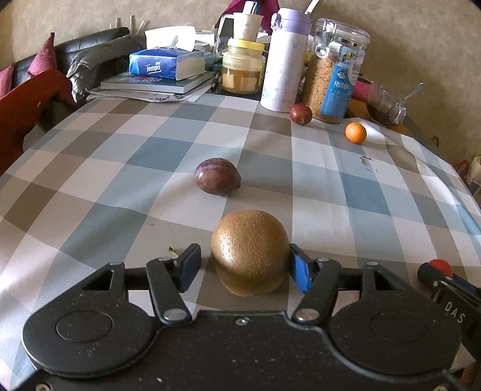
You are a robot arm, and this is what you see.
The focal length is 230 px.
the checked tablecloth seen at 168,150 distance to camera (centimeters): 25.9
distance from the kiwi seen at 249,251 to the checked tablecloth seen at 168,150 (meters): 0.186
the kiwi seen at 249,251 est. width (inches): 1.8
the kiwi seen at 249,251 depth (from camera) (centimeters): 12.3
